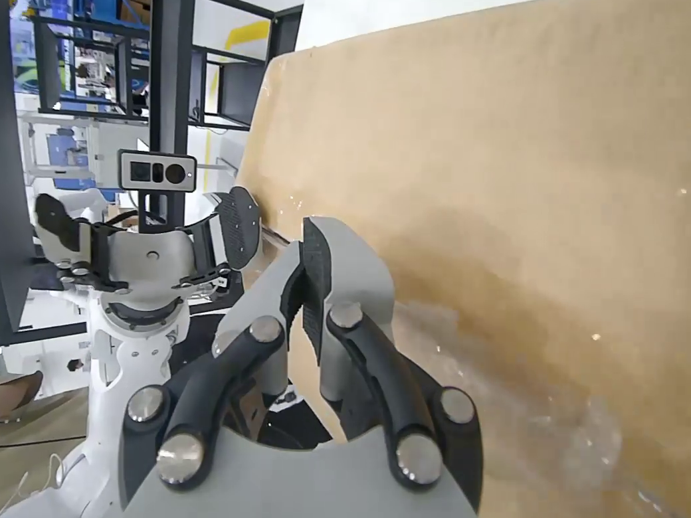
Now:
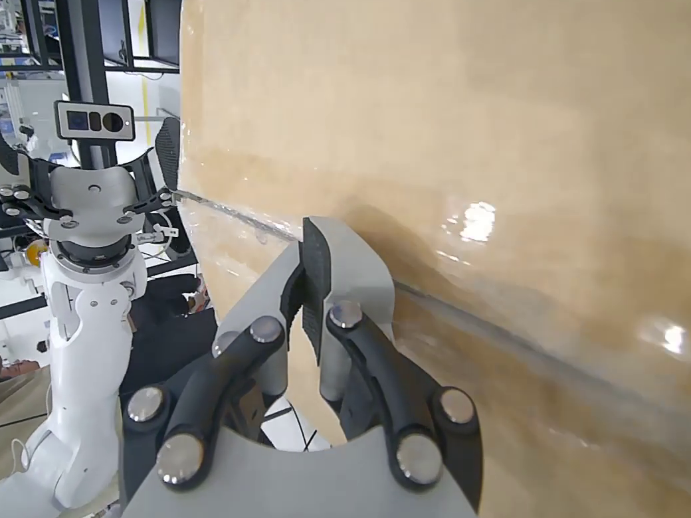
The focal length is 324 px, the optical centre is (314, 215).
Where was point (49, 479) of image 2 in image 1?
[77, 503]
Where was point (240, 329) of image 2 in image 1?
on the gripper
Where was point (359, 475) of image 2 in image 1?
on the gripper
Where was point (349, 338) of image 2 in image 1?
on the gripper
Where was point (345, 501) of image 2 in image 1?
on the gripper
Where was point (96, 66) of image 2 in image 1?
[181, 121]
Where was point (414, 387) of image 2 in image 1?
on the gripper
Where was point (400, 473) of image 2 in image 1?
on the gripper
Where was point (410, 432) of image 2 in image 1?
on the gripper
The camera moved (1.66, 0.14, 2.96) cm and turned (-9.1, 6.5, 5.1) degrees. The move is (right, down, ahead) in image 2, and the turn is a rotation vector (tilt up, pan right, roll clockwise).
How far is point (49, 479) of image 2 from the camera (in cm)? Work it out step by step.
Same point in image 1: (77, 503)
Lens distortion: too large to triangulate
Depth by eye ≈ 37.7 cm
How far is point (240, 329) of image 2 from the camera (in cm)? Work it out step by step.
Same point in image 1: it moves with the camera, so can't triangulate
Depth by eye ≈ 8.5 cm
